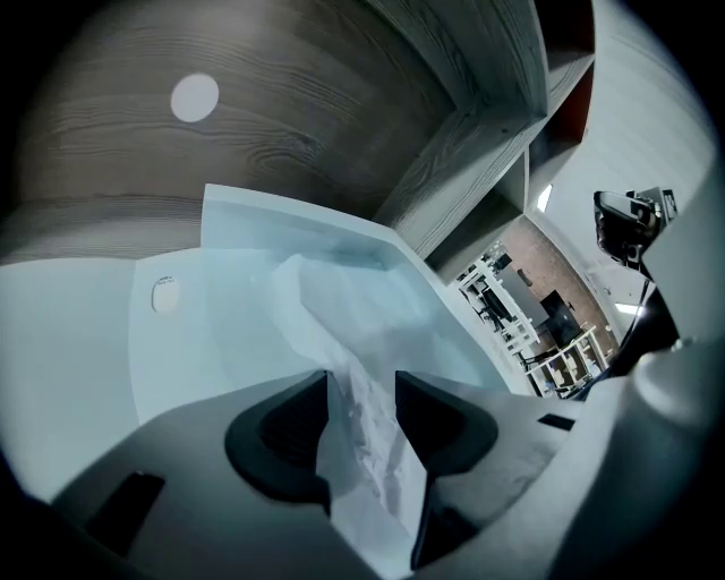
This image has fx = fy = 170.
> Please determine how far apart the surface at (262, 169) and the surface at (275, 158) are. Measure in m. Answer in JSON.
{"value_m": 0.022}
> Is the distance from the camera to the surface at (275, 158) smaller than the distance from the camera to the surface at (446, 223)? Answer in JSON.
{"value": true}
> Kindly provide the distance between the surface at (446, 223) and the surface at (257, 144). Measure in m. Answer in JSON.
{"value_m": 0.262}
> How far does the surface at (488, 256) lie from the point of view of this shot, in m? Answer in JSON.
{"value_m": 2.063}
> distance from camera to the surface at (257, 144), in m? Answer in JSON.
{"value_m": 0.140}
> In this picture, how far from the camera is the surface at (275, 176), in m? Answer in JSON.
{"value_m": 0.181}
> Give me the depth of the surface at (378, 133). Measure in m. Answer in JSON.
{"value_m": 0.186}
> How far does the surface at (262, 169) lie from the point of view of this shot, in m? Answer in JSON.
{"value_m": 0.166}
